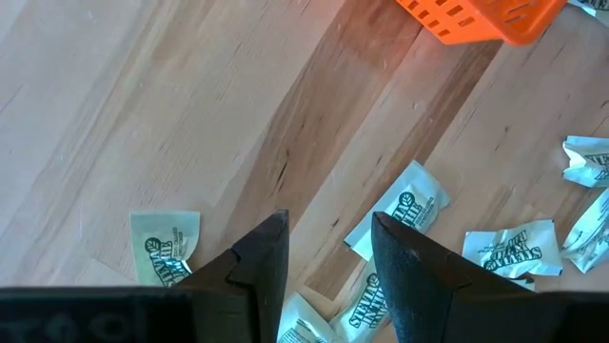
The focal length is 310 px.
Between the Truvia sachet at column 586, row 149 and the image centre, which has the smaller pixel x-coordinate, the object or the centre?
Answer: The centre.
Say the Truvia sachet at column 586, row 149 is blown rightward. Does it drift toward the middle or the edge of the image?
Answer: The edge.
